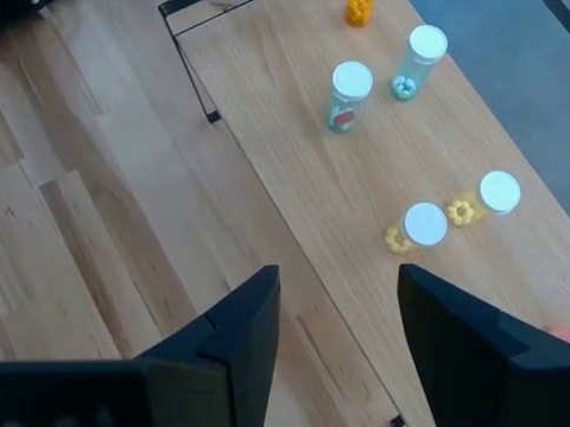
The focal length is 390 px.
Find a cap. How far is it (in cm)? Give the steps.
Location: (424, 221)
Edge pixels: (403, 224), (447, 224)
Span in pixels = 447 - 403 = 44 px
Physical span ≈ 2.7 cm
Depth = focal length * physical span / span in pixels = 390 * 2.7 / 44 = 23.9 cm
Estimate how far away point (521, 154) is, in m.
0.311
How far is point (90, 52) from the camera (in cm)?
46.4
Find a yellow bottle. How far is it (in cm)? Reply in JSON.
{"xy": [361, 17], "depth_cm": 32.2}
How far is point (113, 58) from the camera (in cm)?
46.5
